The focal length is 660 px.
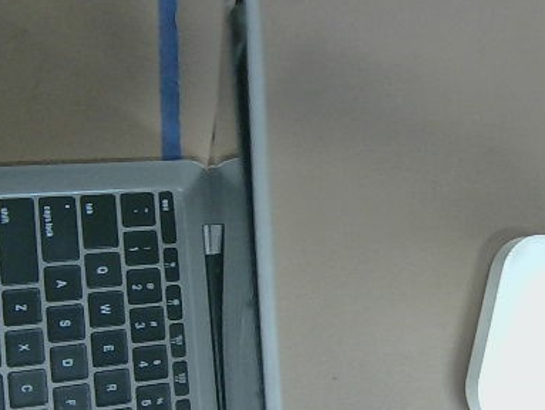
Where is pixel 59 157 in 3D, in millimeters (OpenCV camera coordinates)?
(-105, -23, 341)

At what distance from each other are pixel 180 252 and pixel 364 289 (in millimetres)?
104

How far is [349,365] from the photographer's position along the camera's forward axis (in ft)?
1.176

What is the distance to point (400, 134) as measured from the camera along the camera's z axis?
0.387 m

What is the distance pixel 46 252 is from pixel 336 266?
0.149m

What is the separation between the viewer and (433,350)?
371 mm

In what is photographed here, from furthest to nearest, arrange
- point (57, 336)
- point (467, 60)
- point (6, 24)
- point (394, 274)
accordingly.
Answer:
point (467, 60) → point (394, 274) → point (6, 24) → point (57, 336)

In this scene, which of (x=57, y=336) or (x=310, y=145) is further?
(x=310, y=145)

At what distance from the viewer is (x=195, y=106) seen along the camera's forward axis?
0.361 m

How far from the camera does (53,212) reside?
33.2cm

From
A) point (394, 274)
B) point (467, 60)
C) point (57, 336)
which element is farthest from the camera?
point (467, 60)

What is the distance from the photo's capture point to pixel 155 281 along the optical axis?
13.29 inches

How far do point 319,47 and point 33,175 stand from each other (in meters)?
0.168

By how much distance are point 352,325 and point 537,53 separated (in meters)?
0.212

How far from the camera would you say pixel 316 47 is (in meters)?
0.382

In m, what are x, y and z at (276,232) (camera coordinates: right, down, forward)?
(0.002, 0.015, 0.361)

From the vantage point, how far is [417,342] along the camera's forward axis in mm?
370

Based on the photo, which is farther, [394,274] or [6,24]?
[394,274]

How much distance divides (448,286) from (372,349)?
0.060 metres

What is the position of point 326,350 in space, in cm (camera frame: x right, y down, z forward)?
(2.9, 8.0, 35.7)

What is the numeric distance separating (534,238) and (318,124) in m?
0.146

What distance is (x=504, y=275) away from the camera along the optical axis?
37.5cm
